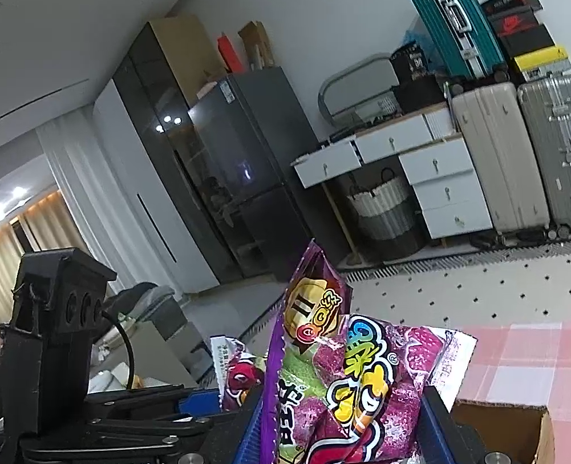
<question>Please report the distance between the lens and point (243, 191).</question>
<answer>2.4 metres</answer>
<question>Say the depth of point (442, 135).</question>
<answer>1.5 metres</answer>
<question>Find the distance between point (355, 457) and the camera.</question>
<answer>0.1 metres</answer>
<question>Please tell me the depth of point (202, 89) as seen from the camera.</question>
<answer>2.3 metres</answer>
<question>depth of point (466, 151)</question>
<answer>1.4 metres</answer>
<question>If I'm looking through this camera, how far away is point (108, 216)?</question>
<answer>3.2 metres</answer>
